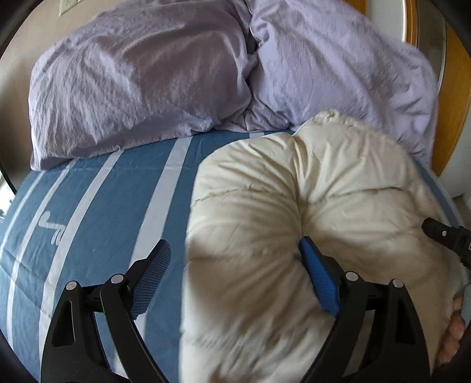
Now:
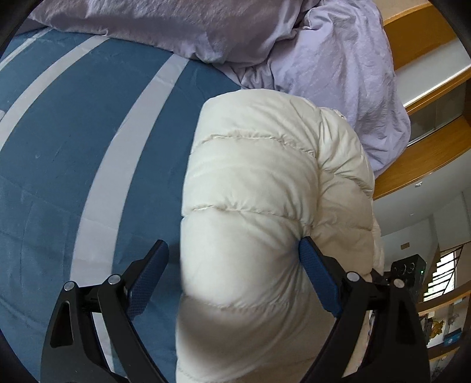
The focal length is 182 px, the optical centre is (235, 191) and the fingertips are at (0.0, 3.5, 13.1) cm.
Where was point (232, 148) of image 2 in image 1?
[210, 208]
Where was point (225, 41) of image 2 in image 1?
[203, 107]
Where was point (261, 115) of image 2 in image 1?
[230, 172]
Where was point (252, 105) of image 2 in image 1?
[221, 165]
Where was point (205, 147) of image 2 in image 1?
[193, 211]
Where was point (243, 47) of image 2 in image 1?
[226, 100]
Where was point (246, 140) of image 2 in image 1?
[219, 198]
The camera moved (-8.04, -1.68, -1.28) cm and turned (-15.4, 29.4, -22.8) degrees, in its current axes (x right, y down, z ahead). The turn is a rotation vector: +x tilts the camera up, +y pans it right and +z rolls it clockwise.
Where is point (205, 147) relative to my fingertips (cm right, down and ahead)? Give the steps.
Same point in image 1: (193, 211)
Lens distortion: small
With the camera's turn undone = (193, 211) rotated by (15.4, -29.4, 22.8) degrees = (73, 113)
Shift in x = 73 - 205 = -132 px
Pixels from centre = 73 - 235 = -162 px
Depth = (focal length * move right - pixels from centre * move ahead) / shift = (182 * (-8.04) - (-162) * (-1.28)) / (-132) = (-1463.28 - 207.36) / (-132) = -1670.64 / (-132) = 12.7 cm
Right of the camera = (x - centre x) * depth / focal length = (205 - 235) * 12.7 / 182 = -2.1 cm
Down from the camera = (y - centre y) * depth / focal length = (147 - 191) * 12.7 / 182 = -3.1 cm
Offset = (right, down, depth) - fingertips = (-2.1, -3.1, 12.7) - (0.0, 3.5, 13.1) = (-2.1, -6.6, -0.4) cm
Would the fingertips close on that exact spot? no
